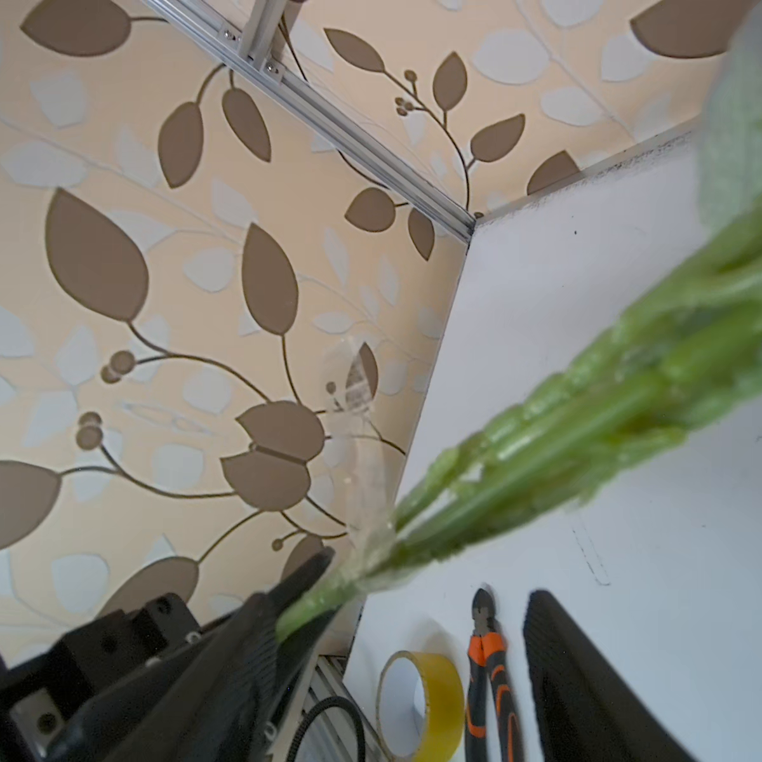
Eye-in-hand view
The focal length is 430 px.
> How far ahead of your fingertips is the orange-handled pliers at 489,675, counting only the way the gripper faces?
18.6 centimetres along the approach axis.
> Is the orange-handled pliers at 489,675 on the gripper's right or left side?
Should be right.
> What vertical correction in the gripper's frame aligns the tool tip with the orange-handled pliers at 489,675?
It's 34.2 centimetres down in the gripper's frame.
